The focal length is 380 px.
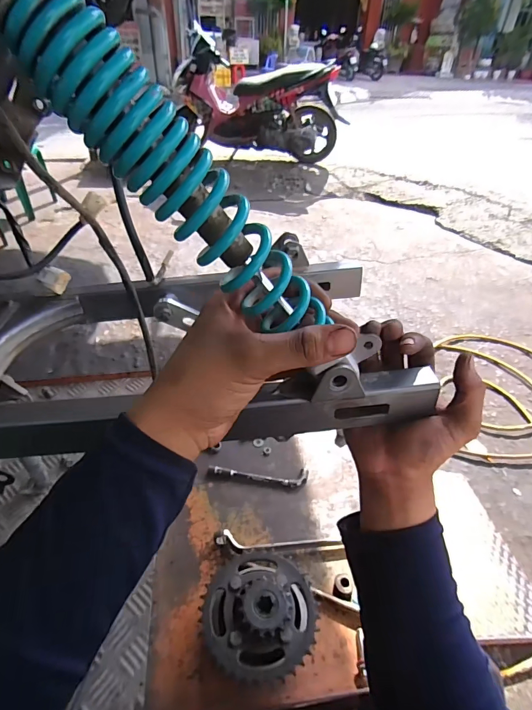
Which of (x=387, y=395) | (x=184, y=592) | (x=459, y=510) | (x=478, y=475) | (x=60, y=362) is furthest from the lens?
(x=60, y=362)

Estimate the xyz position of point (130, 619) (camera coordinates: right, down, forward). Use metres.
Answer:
(-0.170, 0.332, 0.484)

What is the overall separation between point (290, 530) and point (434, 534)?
309mm

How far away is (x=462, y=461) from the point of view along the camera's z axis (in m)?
1.227

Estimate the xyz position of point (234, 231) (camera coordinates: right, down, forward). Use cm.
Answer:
(-1.6, -6.4, 19.7)

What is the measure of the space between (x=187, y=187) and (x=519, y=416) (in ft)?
5.095

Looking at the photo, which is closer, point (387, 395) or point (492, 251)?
point (387, 395)

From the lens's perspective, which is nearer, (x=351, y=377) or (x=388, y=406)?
(x=351, y=377)

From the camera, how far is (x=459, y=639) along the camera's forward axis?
301mm

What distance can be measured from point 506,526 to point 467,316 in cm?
114.4

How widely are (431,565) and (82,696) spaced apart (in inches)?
16.54

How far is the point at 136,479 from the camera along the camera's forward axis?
21.9cm

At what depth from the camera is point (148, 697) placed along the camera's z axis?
1.428 ft

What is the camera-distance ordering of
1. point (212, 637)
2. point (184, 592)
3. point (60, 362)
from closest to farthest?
1. point (212, 637)
2. point (184, 592)
3. point (60, 362)

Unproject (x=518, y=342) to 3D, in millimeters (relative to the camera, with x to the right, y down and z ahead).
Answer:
(1158, -59, 1764)

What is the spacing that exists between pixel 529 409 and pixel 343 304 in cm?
92.0

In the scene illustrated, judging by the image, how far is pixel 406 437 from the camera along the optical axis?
297mm

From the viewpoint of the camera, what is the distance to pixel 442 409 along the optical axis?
1.006 feet

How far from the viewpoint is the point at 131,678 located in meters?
0.444

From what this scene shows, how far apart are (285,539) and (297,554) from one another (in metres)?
0.027

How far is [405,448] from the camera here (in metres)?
0.296

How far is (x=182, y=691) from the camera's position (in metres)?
0.442

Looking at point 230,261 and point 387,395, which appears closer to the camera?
point 230,261
